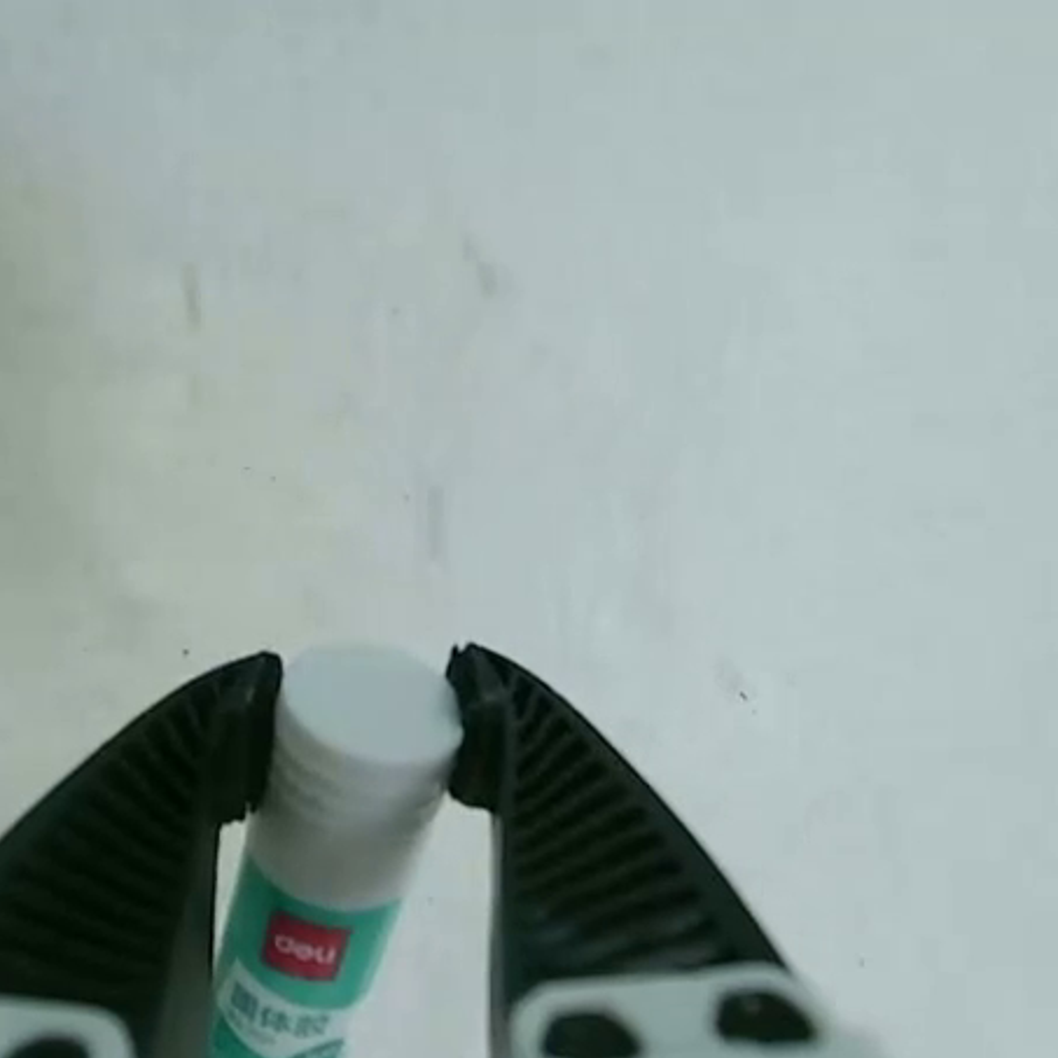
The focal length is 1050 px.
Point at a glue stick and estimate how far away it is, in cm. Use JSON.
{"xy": [370, 718], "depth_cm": 12.7}
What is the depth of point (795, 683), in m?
0.298
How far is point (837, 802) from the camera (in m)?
0.299
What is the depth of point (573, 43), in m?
0.290
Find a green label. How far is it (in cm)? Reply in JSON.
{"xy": [297, 963], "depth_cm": 13.6}
